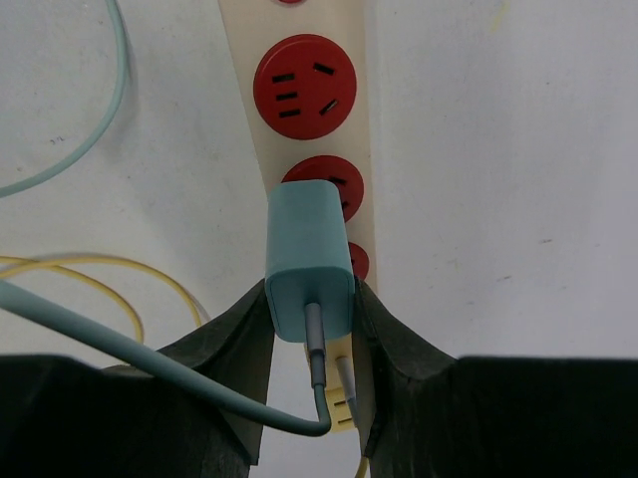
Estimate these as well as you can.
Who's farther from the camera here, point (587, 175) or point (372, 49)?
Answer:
point (587, 175)
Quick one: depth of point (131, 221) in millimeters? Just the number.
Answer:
183
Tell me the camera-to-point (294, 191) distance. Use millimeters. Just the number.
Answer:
138
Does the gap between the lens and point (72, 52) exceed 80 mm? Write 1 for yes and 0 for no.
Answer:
1
